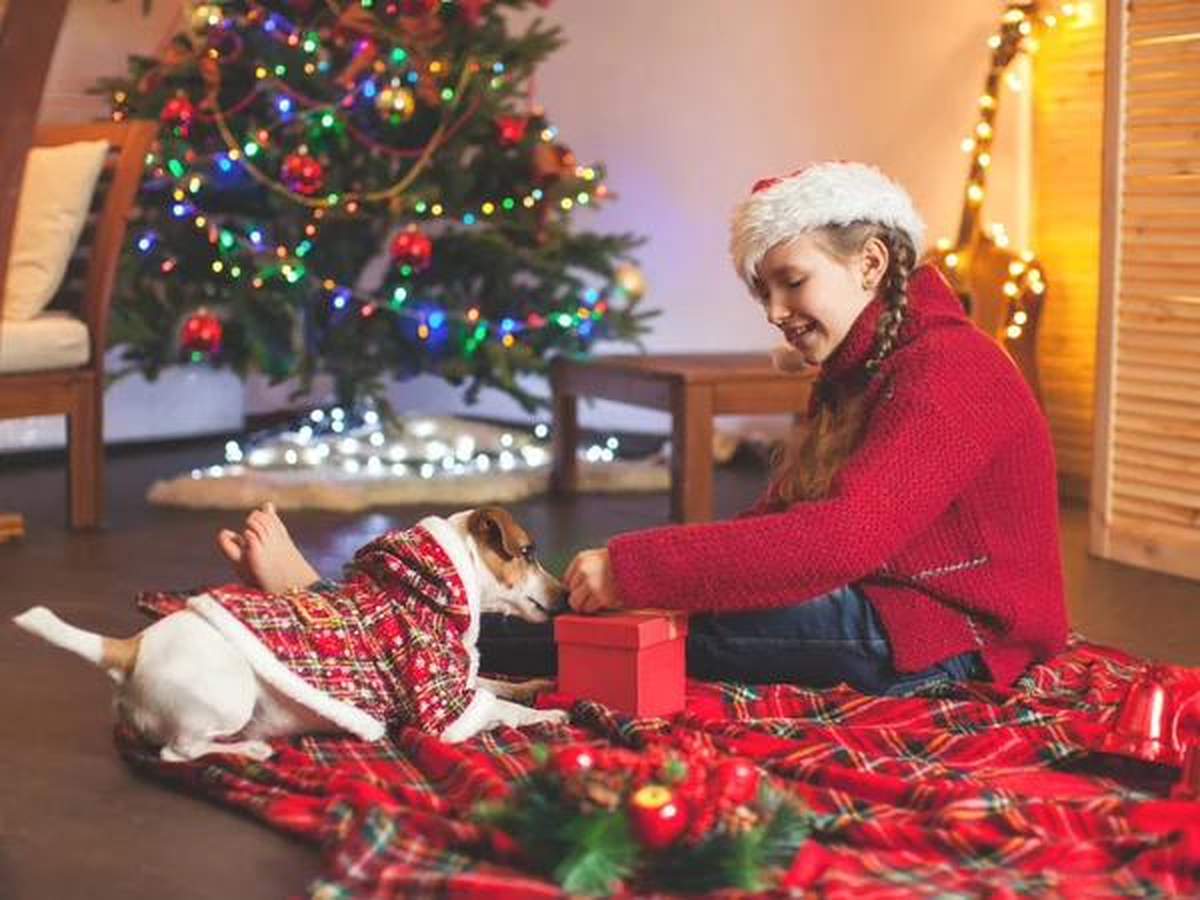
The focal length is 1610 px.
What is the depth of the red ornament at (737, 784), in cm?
171.3
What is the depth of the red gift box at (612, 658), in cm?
228.5
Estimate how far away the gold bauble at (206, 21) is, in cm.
503.1
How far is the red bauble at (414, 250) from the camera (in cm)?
514.1
